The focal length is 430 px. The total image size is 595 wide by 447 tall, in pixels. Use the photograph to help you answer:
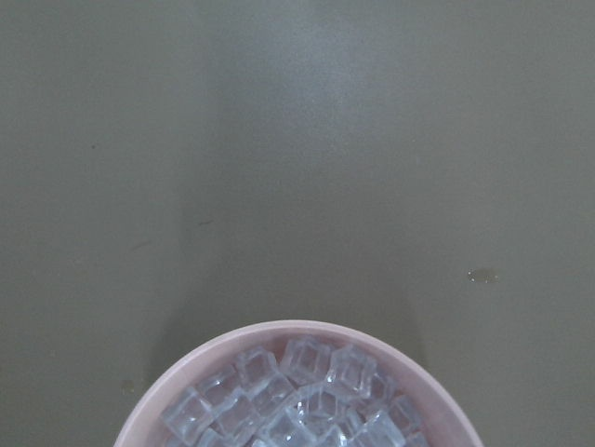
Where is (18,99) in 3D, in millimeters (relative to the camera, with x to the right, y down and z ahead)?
(-239, -105, 366)

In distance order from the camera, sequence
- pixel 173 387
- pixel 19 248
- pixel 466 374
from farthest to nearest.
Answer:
pixel 19 248 > pixel 466 374 > pixel 173 387

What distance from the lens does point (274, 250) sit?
0.330 m

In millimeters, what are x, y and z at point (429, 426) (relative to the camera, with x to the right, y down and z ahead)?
(74, 115, 242)

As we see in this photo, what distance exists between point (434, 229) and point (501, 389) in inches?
4.79

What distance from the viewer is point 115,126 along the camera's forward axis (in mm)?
356

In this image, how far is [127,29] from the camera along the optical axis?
37.3 cm

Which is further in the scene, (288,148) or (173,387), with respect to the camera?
(288,148)

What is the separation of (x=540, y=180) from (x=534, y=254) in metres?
0.058

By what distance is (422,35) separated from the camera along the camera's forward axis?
35.7cm

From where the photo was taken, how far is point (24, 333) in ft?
1.076

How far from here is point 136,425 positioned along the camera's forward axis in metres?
0.223

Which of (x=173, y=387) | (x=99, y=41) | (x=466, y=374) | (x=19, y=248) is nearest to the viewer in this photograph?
(x=173, y=387)

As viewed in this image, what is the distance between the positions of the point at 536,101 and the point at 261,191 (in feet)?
0.755

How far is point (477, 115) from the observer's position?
1.120 feet

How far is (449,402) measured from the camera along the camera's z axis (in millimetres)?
215

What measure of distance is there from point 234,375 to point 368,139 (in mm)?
202

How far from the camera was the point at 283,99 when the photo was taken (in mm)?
353

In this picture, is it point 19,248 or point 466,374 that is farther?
point 19,248

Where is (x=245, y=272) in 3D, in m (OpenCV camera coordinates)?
(-0.040, 0.038, 0.328)

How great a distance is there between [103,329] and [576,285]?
1.159 feet

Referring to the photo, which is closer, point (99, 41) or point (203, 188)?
point (203, 188)

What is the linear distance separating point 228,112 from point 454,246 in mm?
208
